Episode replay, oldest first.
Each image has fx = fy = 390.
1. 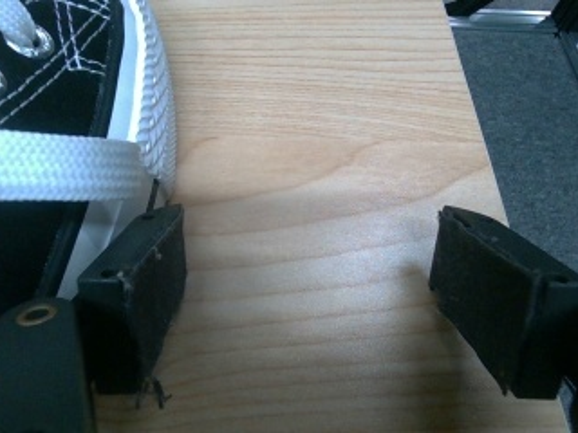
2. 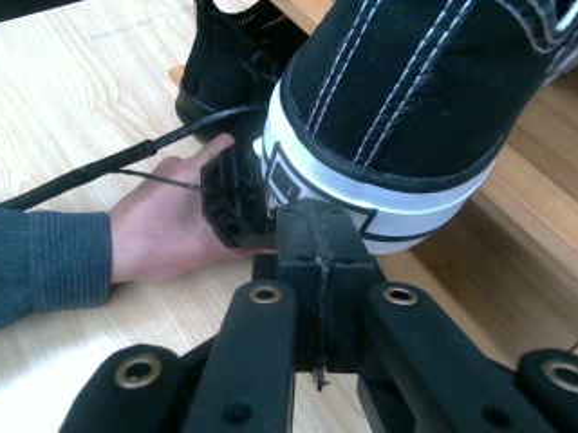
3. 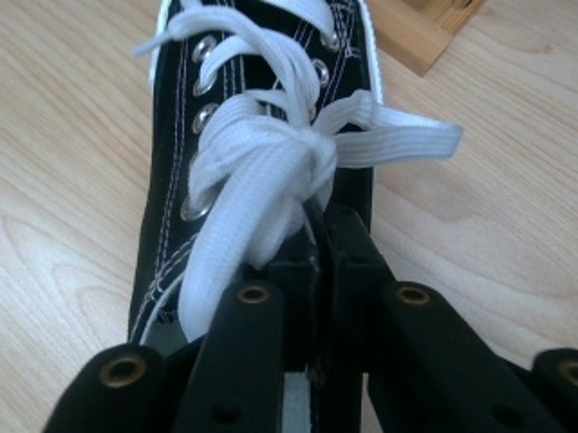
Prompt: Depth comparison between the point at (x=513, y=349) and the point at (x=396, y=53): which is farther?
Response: The point at (x=396, y=53)

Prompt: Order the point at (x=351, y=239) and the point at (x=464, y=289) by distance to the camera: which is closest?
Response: The point at (x=351, y=239)

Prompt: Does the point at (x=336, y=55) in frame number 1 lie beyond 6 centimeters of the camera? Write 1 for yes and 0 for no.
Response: 1

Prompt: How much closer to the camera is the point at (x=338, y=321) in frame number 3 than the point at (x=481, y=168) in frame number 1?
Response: 5.0 centimeters

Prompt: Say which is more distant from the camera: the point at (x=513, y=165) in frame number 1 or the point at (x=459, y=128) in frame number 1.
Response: The point at (x=513, y=165) in frame number 1

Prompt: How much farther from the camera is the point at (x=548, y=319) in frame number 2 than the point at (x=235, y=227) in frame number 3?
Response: 24.5 centimeters

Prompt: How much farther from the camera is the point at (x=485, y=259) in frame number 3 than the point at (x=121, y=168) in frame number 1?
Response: 8.9 centimeters

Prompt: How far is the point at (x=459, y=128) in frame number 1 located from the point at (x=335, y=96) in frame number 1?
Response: 4.4 centimeters

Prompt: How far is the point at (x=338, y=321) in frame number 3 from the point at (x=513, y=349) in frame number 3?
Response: 11.8 centimeters

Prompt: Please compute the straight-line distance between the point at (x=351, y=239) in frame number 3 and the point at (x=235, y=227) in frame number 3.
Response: 2.6 centimeters

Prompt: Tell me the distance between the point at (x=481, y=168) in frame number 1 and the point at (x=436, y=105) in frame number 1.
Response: 2.8 centimeters

